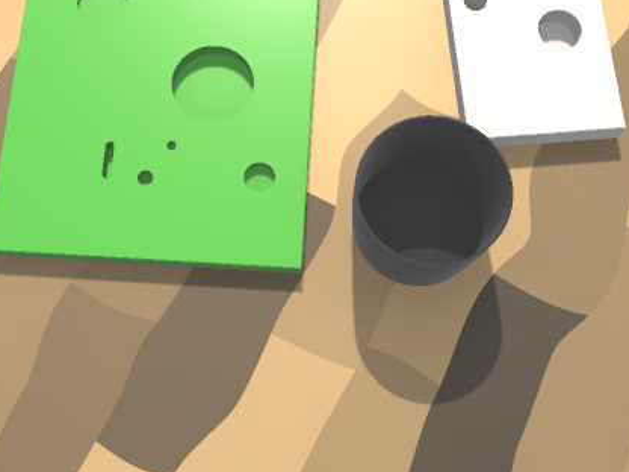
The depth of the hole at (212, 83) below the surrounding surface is 0.3in.
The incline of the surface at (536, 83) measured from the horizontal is 0 deg.
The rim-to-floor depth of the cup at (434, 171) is 1.7in.
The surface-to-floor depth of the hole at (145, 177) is 0.2in.
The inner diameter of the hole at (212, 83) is 1.5in.
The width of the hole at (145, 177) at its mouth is 0.3in.
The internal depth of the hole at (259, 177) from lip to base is 0.2in.
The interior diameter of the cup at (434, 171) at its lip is 2.4in.
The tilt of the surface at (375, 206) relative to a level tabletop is 0 deg.
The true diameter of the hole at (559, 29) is 0.8in.
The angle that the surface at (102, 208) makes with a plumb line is 90 deg.
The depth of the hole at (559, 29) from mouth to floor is 0.4in.
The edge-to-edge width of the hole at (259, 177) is 0.5in.
